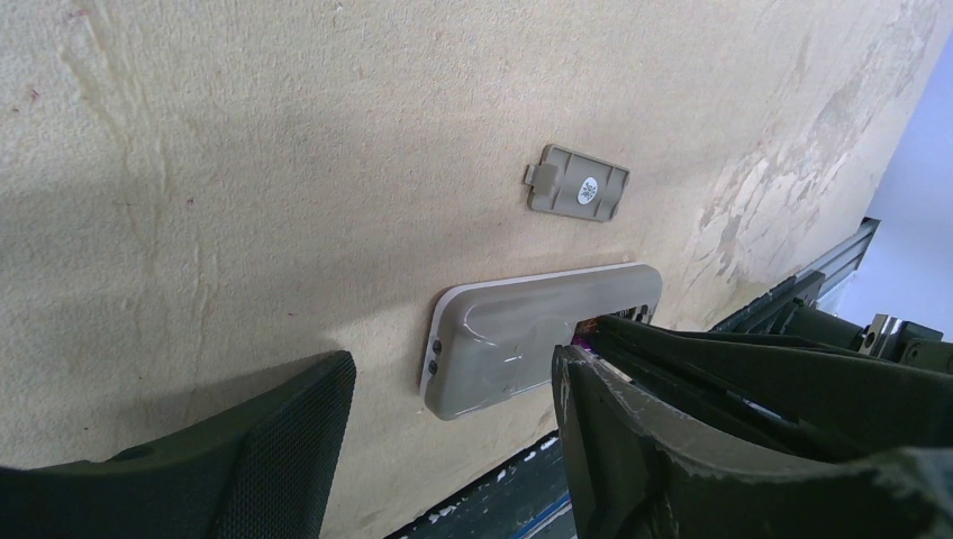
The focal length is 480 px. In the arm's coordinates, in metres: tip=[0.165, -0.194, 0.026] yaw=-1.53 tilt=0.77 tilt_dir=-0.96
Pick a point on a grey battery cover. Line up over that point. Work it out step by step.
Grey battery cover: at (577, 182)
Spot straight below the gripper: (418, 322)
Error right in the image ≈ 0.071 m
Error up in the image ≈ 0.037 m
Image right, in the arm's axes = (cos(yaw), sin(yaw)) = (cos(-1.53), sin(-1.53)) = (0.041, -0.999)
Image up, in the arm's axes = (-sin(yaw), cos(yaw)) = (0.999, 0.041)
Move = error right · image right + error up · image up = 0.071 · (0.041, -0.999) + 0.037 · (0.999, 0.041) = (0.040, -0.069) m
New position = tip + move = (0.165, -0.194) + (0.040, -0.069) = (0.205, -0.263) m
Distance to move = √(0.040² + (-0.069)²) = 0.080 m
Lined up before the move (within 0.02 m)? 0.080 ≥ 0.02, so no
